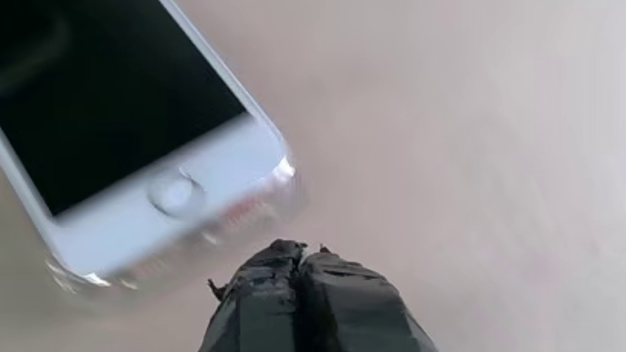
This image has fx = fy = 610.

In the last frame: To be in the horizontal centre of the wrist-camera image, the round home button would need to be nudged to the right.
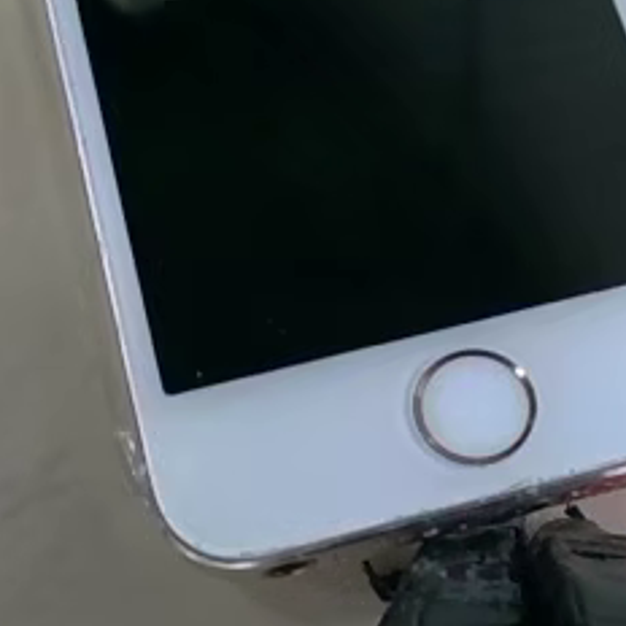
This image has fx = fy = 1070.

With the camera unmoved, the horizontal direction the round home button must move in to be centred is left.
